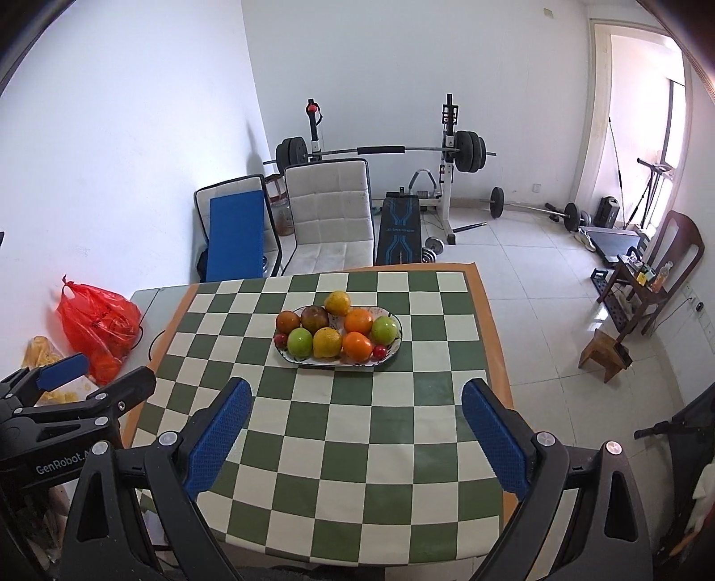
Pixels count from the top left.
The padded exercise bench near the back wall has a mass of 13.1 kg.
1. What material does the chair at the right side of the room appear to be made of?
Dark wood
2. Which is nearer in depth, pixel x=482, y=264 or the oval white plate at x=397, y=342?
oval white plate at x=397, y=342
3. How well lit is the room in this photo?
The room is brightly and clearly lit.
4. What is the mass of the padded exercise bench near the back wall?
13.1 kg
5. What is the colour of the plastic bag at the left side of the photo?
The plastic bag is red.
